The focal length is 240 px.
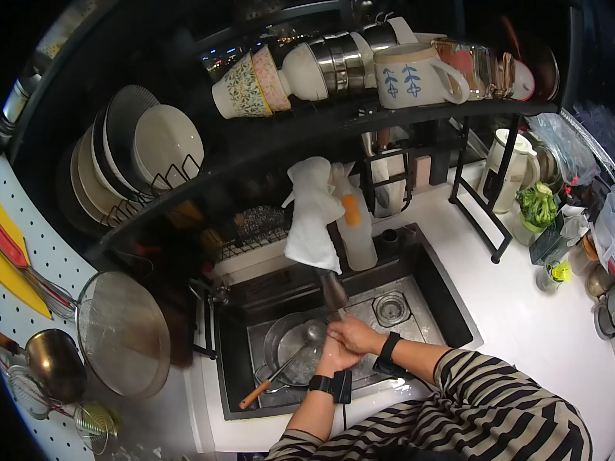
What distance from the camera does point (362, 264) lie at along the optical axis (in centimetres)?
61.9

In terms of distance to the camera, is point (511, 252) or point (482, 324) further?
point (511, 252)

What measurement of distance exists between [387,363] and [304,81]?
0.517 m

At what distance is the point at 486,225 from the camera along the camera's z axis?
1.877 ft

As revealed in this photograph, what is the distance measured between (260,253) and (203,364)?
1.436 ft

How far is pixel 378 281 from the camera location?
3.312 feet

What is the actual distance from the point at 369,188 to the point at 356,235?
129 mm

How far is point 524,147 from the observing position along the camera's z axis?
0.447 meters

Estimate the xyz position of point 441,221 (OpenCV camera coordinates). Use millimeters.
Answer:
(451, -34, 706)

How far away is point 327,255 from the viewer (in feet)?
1.111

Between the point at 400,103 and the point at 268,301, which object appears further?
the point at 268,301

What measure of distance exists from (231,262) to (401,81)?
77.3cm

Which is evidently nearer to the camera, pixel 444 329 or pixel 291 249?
pixel 291 249

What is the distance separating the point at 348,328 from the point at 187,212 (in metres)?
0.501

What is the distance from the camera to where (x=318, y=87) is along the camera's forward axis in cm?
31.7

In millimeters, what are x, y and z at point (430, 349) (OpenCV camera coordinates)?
(204, 202, 325)

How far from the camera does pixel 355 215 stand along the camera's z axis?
501mm

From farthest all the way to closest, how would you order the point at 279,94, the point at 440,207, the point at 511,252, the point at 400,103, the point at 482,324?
the point at 440,207, the point at 511,252, the point at 482,324, the point at 279,94, the point at 400,103

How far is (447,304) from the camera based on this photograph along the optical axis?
0.563 metres

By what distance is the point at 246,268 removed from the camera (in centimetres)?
82.4

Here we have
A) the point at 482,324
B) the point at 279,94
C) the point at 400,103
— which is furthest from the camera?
the point at 482,324

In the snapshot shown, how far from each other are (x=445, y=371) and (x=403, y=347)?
101mm

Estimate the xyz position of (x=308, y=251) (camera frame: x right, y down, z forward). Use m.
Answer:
(0.002, 0.030, 0.339)
